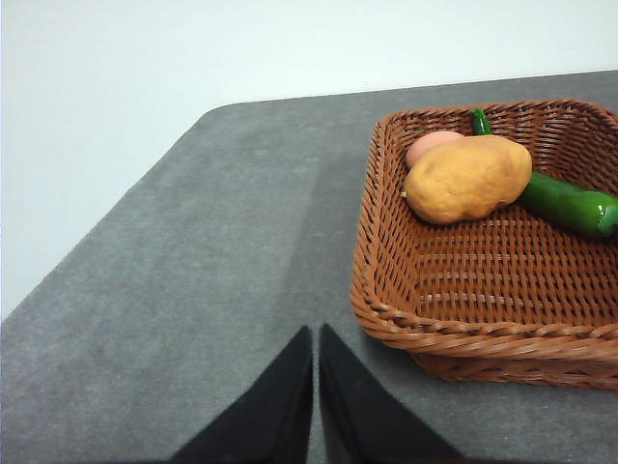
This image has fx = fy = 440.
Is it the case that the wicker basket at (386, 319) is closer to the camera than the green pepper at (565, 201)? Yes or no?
yes

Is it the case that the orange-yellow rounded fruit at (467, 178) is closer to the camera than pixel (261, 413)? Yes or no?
no

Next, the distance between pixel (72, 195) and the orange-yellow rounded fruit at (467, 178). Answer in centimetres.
78.4 cm

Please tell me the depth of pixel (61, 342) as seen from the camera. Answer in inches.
11.8 in

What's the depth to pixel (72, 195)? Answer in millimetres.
845 mm

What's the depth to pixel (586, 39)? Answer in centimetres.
63.4 cm

